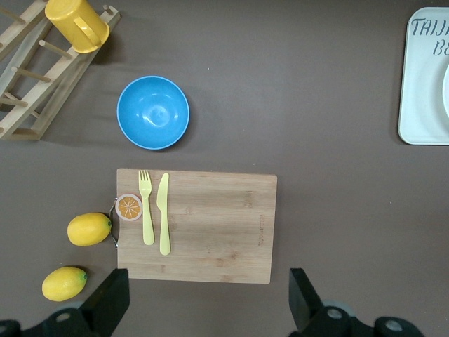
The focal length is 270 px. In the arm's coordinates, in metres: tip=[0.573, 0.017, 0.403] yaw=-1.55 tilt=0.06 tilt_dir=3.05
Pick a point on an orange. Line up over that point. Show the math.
Orange: pixel (128, 205)
Going straight down, the gripper lands at: (223, 172)
Error right in the image ≈ -0.197 m
Error up in the image ≈ -0.063 m
Image right, in the arm's axes = (cos(yaw), sin(yaw)) = (cos(-1.55), sin(-1.55)) = (0.021, -1.000)
Image up, in the arm's axes = (-sin(yaw), cos(yaw)) = (1.000, 0.021)
Move = error right · image right + error up · image up = -0.197 · (0.021, -1.000) + (-0.063) · (1.000, 0.021) = (-0.067, 0.196) m
New position = tip + move = (0.573, 0.017) + (-0.067, 0.196) = (0.506, 0.213) m
Length of the move = √((-0.067)² + 0.196²) = 0.207 m
Lined up to begin with (within 0.02 m)? 0.207 ≥ 0.02, so no
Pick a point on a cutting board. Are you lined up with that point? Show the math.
Cutting board: pixel (220, 212)
Going straight down, the gripper lands at: (223, 172)
Error right in the image ≈ -0.008 m
Error up in the image ≈ -0.083 m
Image right, in the arm's axes = (cos(yaw), sin(yaw)) = (cos(-1.55), sin(-1.55)) = (0.021, -1.000)
Image up, in the arm's axes = (-sin(yaw), cos(yaw)) = (1.000, 0.021)
Move = error right · image right + error up · image up = -0.008 · (0.021, -1.000) + (-0.083) · (1.000, 0.021) = (-0.083, 0.006) m
New position = tip + move = (0.573, 0.017) + (-0.083, 0.006) = (0.490, 0.023) m
Length of the move = √((-0.083)² + 0.006²) = 0.083 m
Lined up (within 0.02 m)? 0.083 ≥ 0.02, so no
